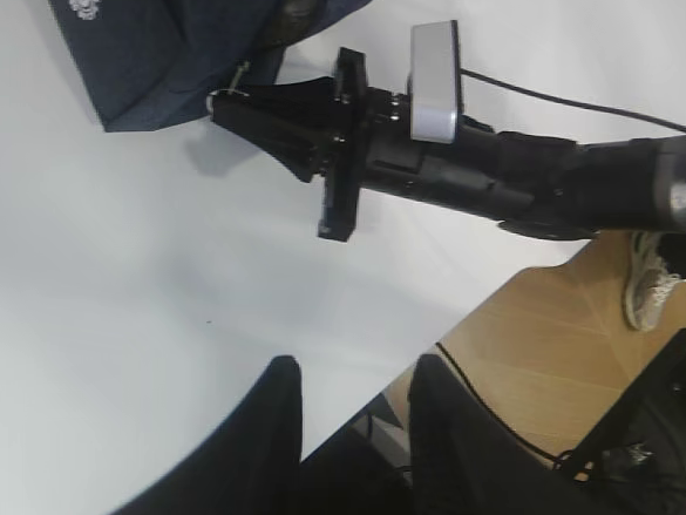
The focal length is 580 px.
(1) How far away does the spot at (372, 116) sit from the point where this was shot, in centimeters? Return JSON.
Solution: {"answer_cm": 27.2}
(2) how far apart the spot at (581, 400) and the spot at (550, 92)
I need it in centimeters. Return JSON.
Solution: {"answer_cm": 108.8}
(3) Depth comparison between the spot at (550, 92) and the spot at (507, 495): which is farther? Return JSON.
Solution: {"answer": "spot at (550, 92)"}
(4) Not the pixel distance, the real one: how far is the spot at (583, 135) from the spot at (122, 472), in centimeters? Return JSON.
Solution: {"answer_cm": 48.5}
